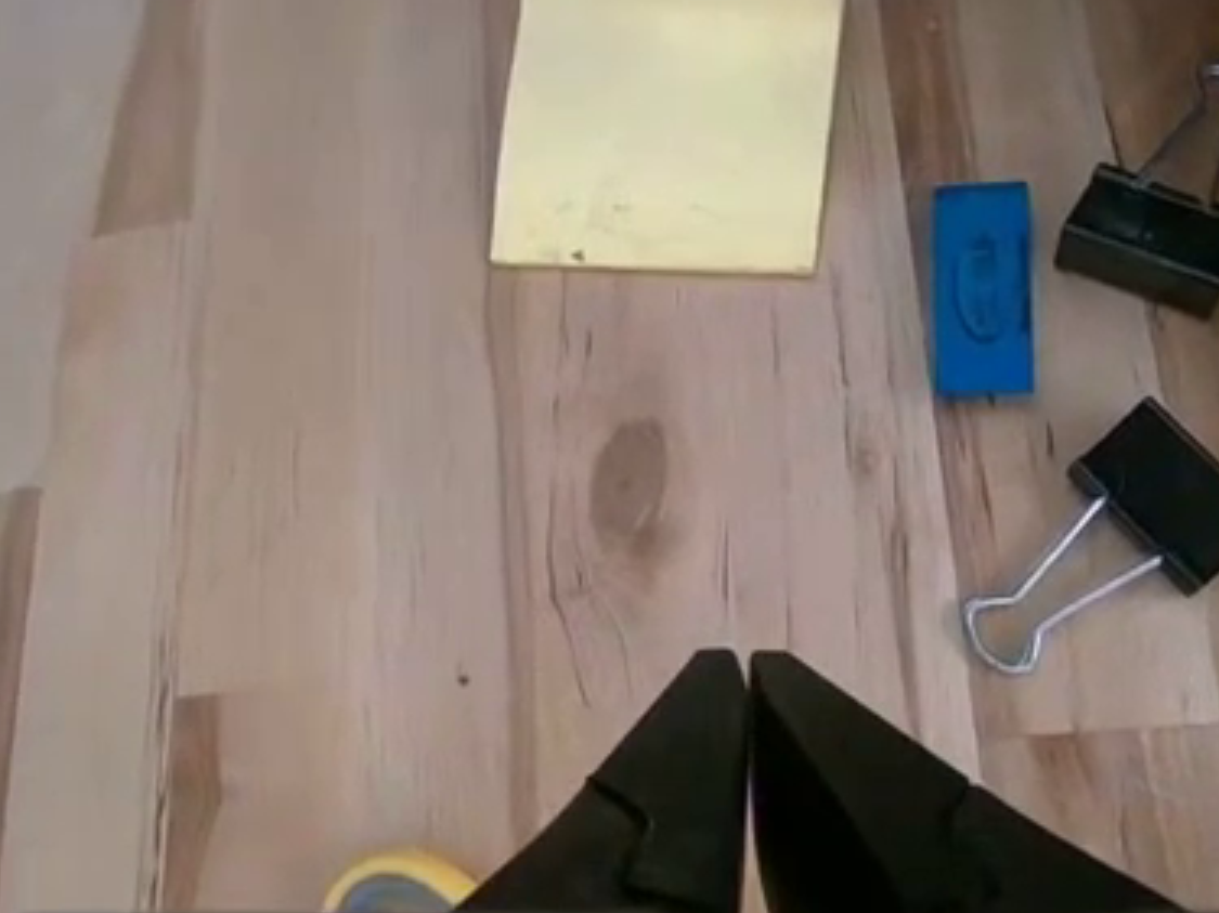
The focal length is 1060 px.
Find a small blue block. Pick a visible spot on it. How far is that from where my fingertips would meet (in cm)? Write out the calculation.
Where the fingertips would meet: pixel (755, 690), depth ≈ 10.9 cm
Small blue block: pixel (983, 281), depth ≈ 21.4 cm
Forward = object depth - fingertip depth = 21.4 - 10.9 = 10.5 cm
Right of the fingertips ≈ 5.7 cm
Down from the fingertips ≈ -6.5 cm
Distance = √(forward² + right² + down²) = √(10.5² + 5.7² + (-6.5)²) = 13.6 cm
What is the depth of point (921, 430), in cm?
21.6
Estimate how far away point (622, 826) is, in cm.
6.7
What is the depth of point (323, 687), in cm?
23.3
